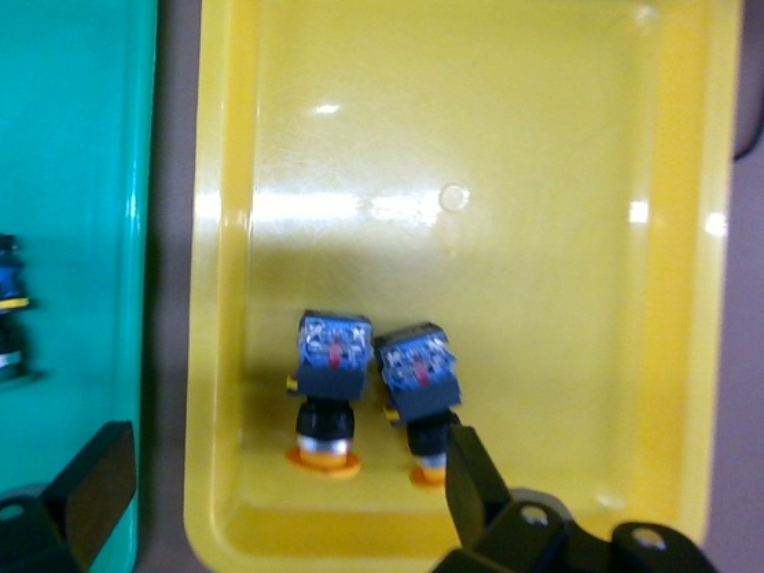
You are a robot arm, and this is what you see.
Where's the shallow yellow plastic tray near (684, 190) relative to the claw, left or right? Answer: right
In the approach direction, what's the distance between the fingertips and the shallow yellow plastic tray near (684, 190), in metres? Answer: 0.118 metres
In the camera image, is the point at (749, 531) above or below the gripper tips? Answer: below
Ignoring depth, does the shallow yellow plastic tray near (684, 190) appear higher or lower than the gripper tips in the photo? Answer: higher
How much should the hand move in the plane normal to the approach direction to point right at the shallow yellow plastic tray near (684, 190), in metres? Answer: right 0.196 metres; up 0.075 metres
